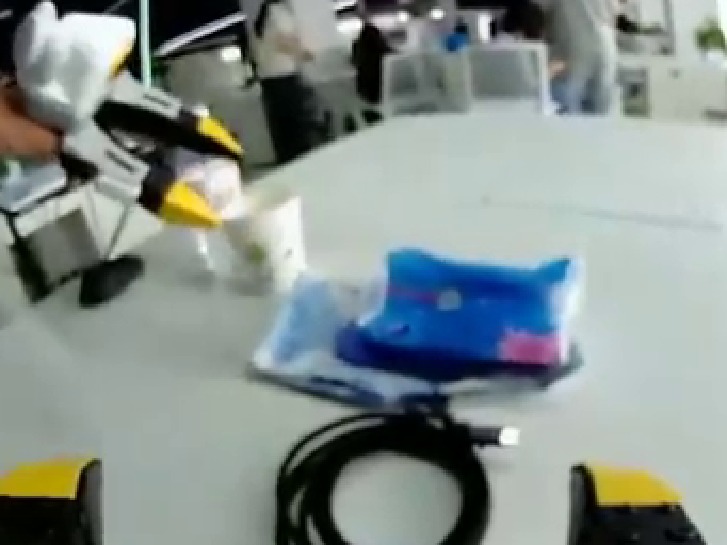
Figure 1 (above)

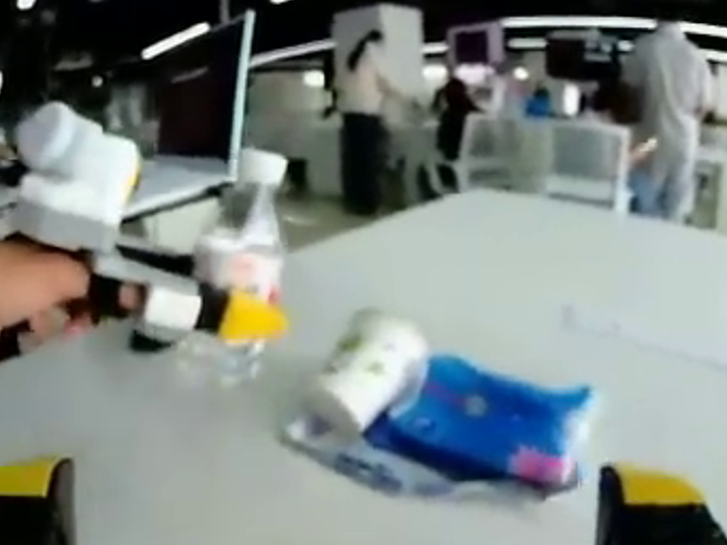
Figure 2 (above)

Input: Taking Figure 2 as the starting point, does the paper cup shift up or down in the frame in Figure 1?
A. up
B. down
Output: A.
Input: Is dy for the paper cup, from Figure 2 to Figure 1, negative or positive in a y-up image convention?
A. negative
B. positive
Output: B.
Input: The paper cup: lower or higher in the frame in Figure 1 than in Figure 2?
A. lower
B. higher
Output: B.
